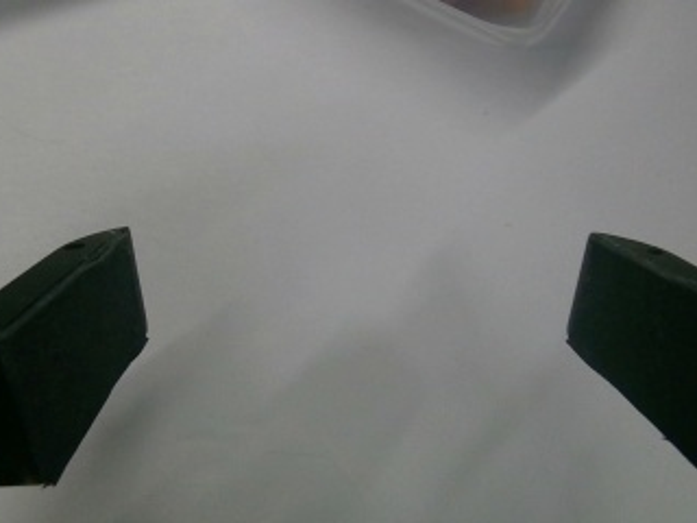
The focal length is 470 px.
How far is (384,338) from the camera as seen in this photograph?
5.00 inches

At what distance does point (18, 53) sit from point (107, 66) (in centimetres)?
2.9

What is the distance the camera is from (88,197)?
0.131 meters

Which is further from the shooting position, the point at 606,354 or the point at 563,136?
the point at 563,136

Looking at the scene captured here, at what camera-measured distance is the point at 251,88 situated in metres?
0.166

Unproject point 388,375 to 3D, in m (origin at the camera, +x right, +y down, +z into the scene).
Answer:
(0.010, 0.029, 0.122)

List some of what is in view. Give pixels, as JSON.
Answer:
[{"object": "container", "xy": [506, 11]}]

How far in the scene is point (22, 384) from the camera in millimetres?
58

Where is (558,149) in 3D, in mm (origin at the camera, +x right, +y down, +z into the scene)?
(78, -42, 180)

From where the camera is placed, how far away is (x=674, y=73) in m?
0.222

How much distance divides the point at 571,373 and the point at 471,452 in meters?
0.039

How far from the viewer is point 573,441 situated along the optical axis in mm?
123

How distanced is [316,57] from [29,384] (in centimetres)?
15.7

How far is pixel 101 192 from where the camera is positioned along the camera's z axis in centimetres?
13.2

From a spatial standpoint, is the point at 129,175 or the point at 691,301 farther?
the point at 129,175

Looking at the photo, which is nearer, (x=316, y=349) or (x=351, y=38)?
(x=316, y=349)

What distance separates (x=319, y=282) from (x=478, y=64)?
126 millimetres

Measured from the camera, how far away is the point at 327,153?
157mm
